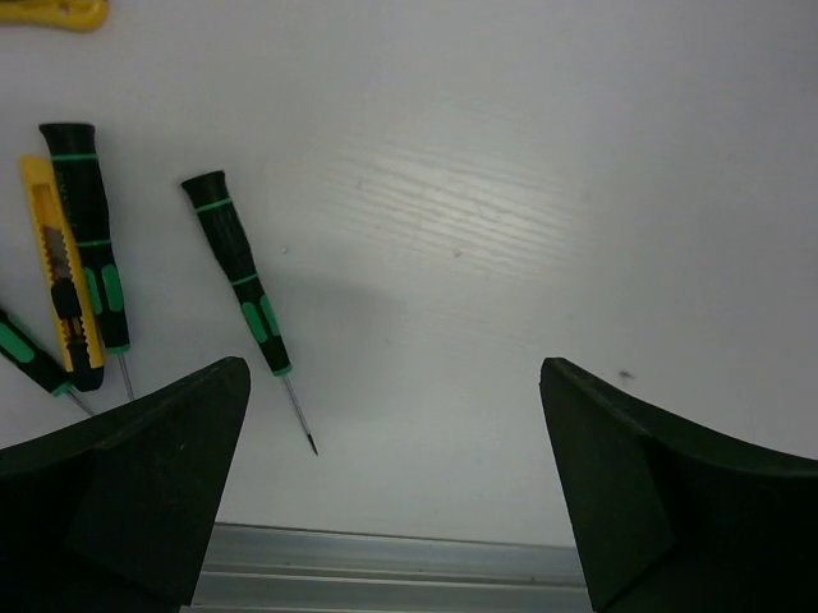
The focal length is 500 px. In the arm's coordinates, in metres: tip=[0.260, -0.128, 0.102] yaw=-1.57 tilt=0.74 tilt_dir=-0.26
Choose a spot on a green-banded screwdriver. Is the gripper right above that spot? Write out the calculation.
Green-banded screwdriver: pixel (211, 201)
Spot straight below the gripper: (353, 312)
Offset right in the picture ≈ -0.061 m
Offset up in the picture ≈ 0.053 m
Picture right, in the arm's axes = (cos(yaw), sin(yaw)) = (cos(-1.57), sin(-1.57)) = (0.001, -1.000)
Picture up, in the arm's axes = (-sin(yaw), cos(yaw)) = (1.000, 0.001)
Move = offset right · picture right + offset up · picture up = -0.061 · (0.001, -1.000) + 0.053 · (1.000, 0.001) = (0.053, 0.061) m
Target = tip + move = (0.260, -0.128) + (0.053, 0.061) = (0.313, -0.067) m
Length of the move = √(0.053² + 0.061²) = 0.081 m
Lined up (within 0.02 m)? 0.081 ≥ 0.02, so no
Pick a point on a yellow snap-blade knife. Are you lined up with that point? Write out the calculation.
Yellow snap-blade knife: pixel (83, 358)
Spot straight below the gripper: (353, 312)
Offset right in the picture ≈ -0.119 m
Offset up in the picture ≈ -0.013 m
Picture right, in the arm's axes = (cos(yaw), sin(yaw)) = (cos(-1.57), sin(-1.57)) = (0.001, -1.000)
Picture up, in the arm's axes = (-sin(yaw), cos(yaw)) = (1.000, 0.001)
Move = offset right · picture right + offset up · picture up = -0.119 · (0.001, -1.000) + (-0.013) · (1.000, 0.001) = (-0.013, 0.119) m
Target = tip + move = (0.260, -0.128) + (-0.013, 0.119) = (0.247, -0.009) m
Length of the move = √((-0.013)² + 0.119²) = 0.120 m
Lined up (within 0.02 m)? 0.120 ≥ 0.02, so no
